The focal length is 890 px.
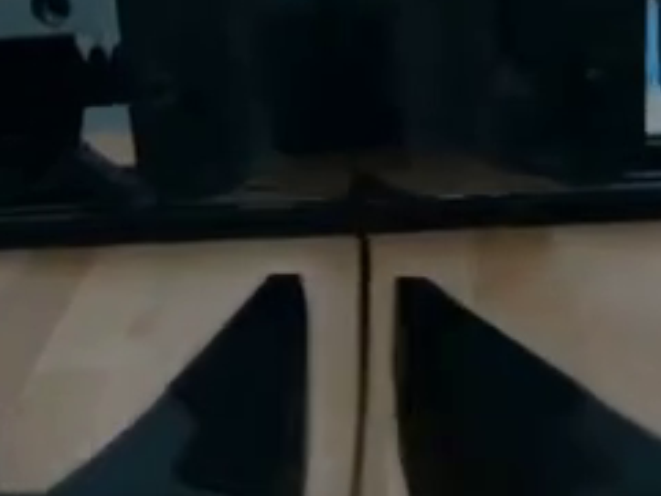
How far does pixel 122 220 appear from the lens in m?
0.53

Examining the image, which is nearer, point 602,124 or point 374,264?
point 602,124

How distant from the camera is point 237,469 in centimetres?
6.3

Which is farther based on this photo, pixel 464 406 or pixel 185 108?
pixel 185 108

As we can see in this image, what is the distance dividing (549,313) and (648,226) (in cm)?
10.2

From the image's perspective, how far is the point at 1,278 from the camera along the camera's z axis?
1.667ft

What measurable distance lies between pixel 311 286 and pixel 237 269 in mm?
46

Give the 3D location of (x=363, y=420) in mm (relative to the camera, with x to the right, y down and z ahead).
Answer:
(13, 72, 386)

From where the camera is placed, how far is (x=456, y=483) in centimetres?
8.0

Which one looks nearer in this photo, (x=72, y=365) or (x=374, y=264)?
(x=72, y=365)

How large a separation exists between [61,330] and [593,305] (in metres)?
0.27

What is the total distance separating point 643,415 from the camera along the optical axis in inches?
14.80

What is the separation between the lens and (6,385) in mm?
420

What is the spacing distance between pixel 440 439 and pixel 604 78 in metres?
0.07

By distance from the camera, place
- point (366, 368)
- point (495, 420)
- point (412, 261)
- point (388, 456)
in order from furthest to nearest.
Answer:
1. point (412, 261)
2. point (366, 368)
3. point (388, 456)
4. point (495, 420)

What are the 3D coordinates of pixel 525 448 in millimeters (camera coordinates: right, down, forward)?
(14, 14, 68)

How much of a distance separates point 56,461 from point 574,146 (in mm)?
297

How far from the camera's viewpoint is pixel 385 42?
11.1cm

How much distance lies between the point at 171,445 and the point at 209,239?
467mm

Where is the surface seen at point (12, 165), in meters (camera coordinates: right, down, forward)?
(-0.060, -0.015, 0.162)

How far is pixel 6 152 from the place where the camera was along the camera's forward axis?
16.2cm

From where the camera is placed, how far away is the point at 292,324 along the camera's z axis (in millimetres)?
91

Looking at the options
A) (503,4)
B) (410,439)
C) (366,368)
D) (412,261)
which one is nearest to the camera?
(410,439)
